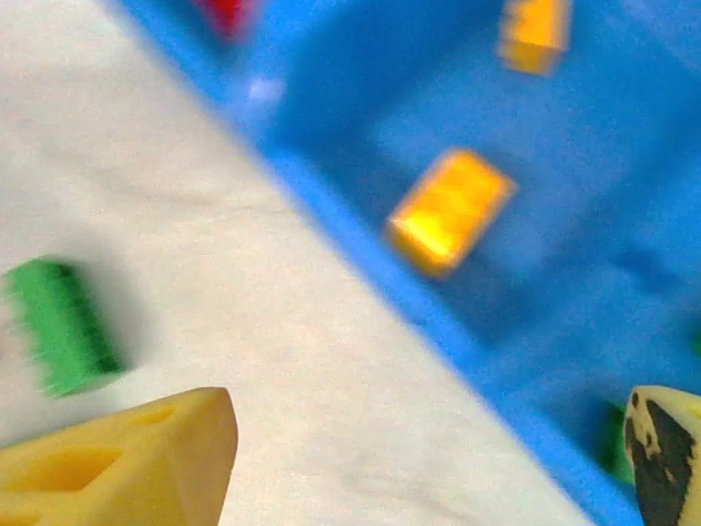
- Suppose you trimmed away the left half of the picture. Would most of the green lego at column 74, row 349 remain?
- no
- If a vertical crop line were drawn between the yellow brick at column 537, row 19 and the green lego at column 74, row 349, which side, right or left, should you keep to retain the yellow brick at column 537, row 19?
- right
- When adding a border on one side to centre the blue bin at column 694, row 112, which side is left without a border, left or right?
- left
